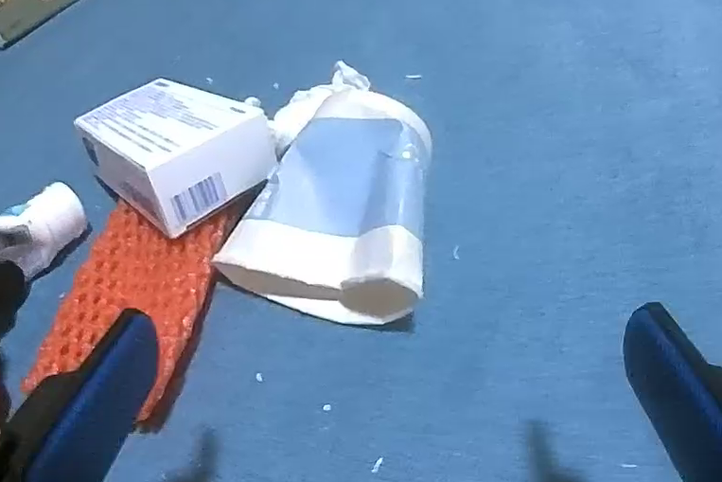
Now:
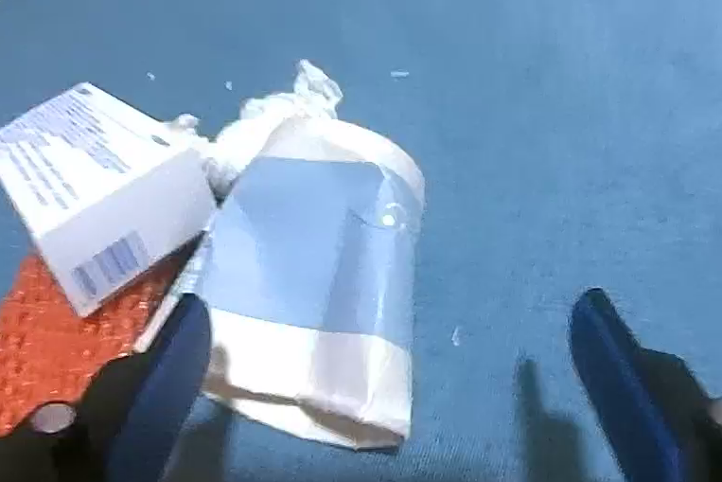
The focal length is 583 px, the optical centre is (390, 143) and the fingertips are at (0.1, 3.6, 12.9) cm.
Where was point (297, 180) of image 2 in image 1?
[341, 133]
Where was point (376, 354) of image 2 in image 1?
[398, 237]
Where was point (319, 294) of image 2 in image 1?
[356, 212]
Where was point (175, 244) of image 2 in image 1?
[245, 187]
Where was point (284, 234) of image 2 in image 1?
[331, 171]
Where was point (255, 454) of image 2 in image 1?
[304, 337]
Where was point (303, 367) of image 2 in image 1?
[344, 264]
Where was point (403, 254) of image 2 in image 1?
[417, 180]
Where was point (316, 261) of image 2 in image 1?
[354, 189]
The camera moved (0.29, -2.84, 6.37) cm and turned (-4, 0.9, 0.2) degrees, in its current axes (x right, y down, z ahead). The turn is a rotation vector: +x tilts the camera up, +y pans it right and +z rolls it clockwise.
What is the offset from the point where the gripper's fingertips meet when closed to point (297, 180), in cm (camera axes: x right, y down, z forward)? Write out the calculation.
In image 1: (341, 133)
Lens distortion: small
Without the rotation = (341, 133) rotated by (4, -0.9, -0.2) degrees = (331, 92)
Parallax in y = 92 - 180 = -88 px
Pixels from centre = 92 - 143 = -51 px
Depth = (focal length * move down - pixels from centre * move ahead) / parallax = (583 * (-2.84) - (-51) * 6.37) / (-88) = (-1655.72 - (-324.87)) / (-88) = -1330.85 / (-88) = 15.1 cm
Right of the camera = (x - centre x) * depth / focal length = (297 - 390) * 15.1 / 583 = -2.4 cm
Down from the camera = (y - centre y) * depth / focal length = (180 - 143) * 15.1 / 583 = 1.0 cm
From the fingertips = (right, down, depth) - fingertips = (-2.4, 1.0, 15.1) - (0.1, 3.6, 12.9) = (-2.5, -2.6, 2.2) cm
Would closing now pinch that exact spot? no
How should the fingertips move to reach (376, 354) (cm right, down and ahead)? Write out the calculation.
In image 1: (398, 237)
Lens distortion: small
Without the rotation = (398, 237) rotated by (4, -0.9, -0.2) degrees = (389, 196)
Parallax in y = 196 - 354 = -158 px
Pixels from centre = 196 - 143 = 53 px
Depth = (focal length * move down - pixels from centre * move ahead) / parallax = (583 * (-2.84) - 53 * 6.37) / (-158) = (-1655.72 - 337.61) / (-158) = -1993.33 / (-158) = 12.6 cm
Right of the camera ~ -0.3 cm
Down from the camera ~ 4.8 cm
From the fingertips = (right, down, depth) - fingertips = (-0.3, 4.8, 12.6) - (0.1, 3.6, 12.9) = (-0.4, 1.2, -0.3) cm
Would closing now pinch that exact spot? maybe
